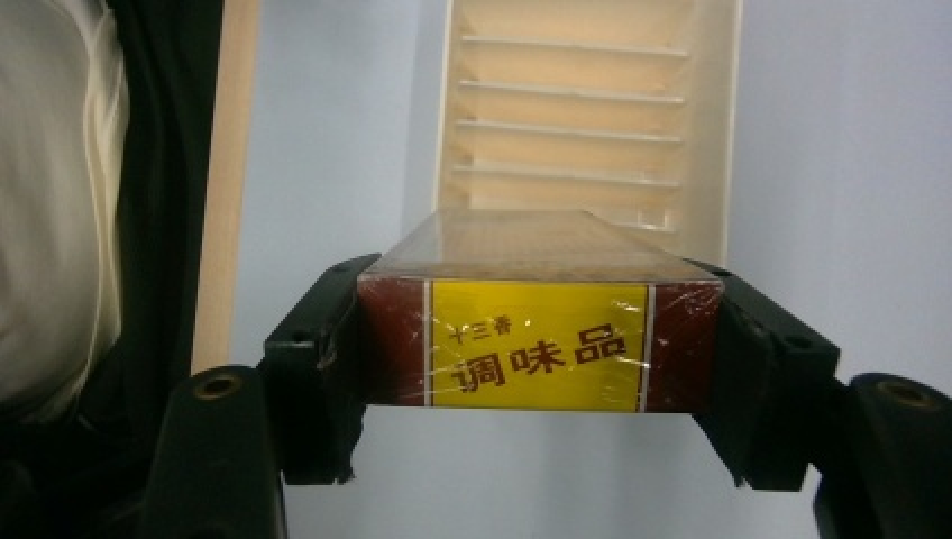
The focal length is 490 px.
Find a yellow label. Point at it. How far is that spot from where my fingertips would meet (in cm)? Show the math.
Where the fingertips would meet: at (513, 297), depth ≈ 11.2 cm
Yellow label: at (537, 342), depth ≈ 8.0 cm
Forward = object depth − fingertip depth = 8.0 − 11.2 = -3.2 cm
Right of the fingertips ≈ 0.1 cm
Down from the fingertips ≈ 0.5 cm
Straight-line distance = √(forward² + right² + down²) = √((-3.2)² + 0.1² + 0.5²) = 3.2 cm
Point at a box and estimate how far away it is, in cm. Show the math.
Position in the image: (533, 313)
Opposite edges: (359, 305), (714, 315)
Span in the image = √((714 − 359)² + (315 − 305)²) = 355 px
Actual span ≈ 5.8 cm
Depth = focal length × actual span / span in the image = 490 × 5.8 / 355 = 8.0 cm
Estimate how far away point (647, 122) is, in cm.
26.5
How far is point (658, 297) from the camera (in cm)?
7.8
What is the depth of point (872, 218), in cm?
32.3
